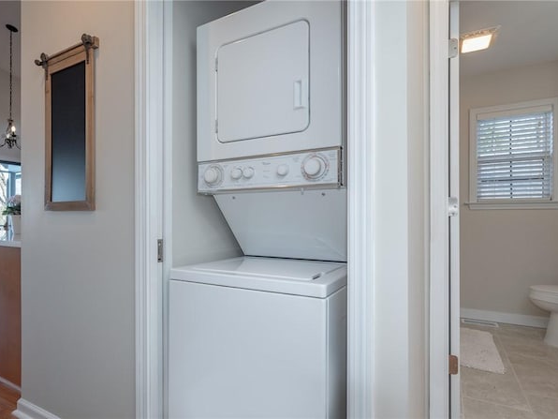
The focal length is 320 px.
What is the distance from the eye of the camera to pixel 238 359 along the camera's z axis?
3.55 ft

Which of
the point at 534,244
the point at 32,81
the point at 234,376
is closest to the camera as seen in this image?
the point at 234,376

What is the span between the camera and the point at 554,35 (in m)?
2.67

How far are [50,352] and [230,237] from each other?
1.12 meters

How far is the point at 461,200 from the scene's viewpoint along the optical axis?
11.7 ft

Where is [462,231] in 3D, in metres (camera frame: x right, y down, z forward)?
(2.01, 0.24, 3.51)

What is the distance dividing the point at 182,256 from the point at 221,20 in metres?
1.00

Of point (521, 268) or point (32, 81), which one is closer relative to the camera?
point (32, 81)

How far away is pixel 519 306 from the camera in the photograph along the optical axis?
3272 mm

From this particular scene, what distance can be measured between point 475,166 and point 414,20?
2973 millimetres

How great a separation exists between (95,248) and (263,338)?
98 centimetres

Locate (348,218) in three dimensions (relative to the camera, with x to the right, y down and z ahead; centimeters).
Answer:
(20, 3, 92)

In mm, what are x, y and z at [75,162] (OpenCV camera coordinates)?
(-1008, -232, 1628)

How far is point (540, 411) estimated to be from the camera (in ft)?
6.10

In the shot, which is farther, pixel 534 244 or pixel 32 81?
pixel 534 244

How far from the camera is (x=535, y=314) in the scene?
3190 mm

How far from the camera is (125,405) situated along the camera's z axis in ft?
4.60

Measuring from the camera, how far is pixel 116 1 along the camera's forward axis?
4.77ft

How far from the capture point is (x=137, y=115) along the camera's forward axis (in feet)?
4.43

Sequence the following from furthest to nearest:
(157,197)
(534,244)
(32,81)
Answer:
(534,244) > (32,81) > (157,197)

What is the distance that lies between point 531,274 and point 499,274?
0.27 m

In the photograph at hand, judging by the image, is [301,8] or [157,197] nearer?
[301,8]

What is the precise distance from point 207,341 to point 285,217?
0.58m
